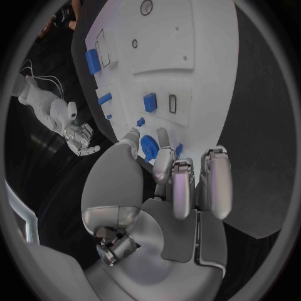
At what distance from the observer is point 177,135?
0.156m

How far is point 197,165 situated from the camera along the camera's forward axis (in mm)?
164

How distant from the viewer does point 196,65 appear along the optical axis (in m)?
0.073

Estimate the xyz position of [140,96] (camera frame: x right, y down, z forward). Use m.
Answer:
(-0.021, -0.083, 0.149)

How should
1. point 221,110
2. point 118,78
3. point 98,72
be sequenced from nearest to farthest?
point 221,110
point 118,78
point 98,72

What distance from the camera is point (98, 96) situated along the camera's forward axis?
0.809 ft

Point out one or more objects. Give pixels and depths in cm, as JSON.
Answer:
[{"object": "gear", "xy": [150, 149], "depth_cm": 21.1}]

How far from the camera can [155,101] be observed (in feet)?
0.436

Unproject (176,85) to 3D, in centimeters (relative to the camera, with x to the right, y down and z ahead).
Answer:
(3.3, -7.0, 9.8)

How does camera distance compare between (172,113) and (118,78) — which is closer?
(172,113)

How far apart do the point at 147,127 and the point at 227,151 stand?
0.171 m

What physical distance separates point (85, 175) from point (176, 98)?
1062 millimetres

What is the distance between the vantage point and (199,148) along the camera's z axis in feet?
0.448

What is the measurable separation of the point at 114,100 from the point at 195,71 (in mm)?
201

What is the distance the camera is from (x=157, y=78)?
11.6cm

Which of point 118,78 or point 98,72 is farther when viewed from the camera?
point 98,72

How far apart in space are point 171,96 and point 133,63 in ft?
0.265

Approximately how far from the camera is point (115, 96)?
19.5 centimetres
